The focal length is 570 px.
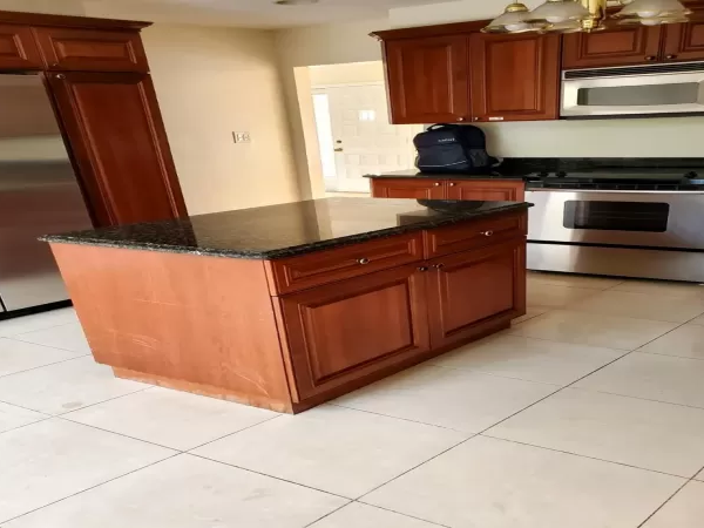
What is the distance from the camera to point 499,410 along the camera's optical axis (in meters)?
2.20

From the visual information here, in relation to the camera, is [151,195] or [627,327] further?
[151,195]

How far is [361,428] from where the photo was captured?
2.13 metres

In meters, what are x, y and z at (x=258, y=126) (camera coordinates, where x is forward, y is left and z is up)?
(6.05, 1.01, 1.48)

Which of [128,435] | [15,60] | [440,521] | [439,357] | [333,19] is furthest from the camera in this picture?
[333,19]

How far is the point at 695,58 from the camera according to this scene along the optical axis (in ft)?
11.6

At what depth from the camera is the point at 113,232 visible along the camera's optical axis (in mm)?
2615

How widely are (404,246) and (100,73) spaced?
107 inches

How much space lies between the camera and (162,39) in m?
5.10

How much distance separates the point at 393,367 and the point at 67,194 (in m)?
2.60

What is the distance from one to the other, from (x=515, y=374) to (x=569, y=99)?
233cm

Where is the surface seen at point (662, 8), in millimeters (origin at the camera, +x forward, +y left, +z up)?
(2152, -1142, 941)

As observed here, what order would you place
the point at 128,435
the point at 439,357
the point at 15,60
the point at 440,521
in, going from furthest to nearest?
the point at 15,60, the point at 439,357, the point at 128,435, the point at 440,521

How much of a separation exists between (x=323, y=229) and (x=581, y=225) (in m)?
2.21

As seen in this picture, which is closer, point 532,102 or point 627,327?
point 627,327

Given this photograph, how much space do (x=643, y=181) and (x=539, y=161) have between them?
104cm

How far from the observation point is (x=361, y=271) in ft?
7.60

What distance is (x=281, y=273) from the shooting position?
209 centimetres

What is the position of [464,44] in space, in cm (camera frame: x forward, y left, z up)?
(424, -82, 163)

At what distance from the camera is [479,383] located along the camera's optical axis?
2434 mm

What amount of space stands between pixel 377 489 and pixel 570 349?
1.37 metres

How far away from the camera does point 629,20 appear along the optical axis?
2282mm

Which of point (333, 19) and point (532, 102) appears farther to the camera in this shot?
point (333, 19)
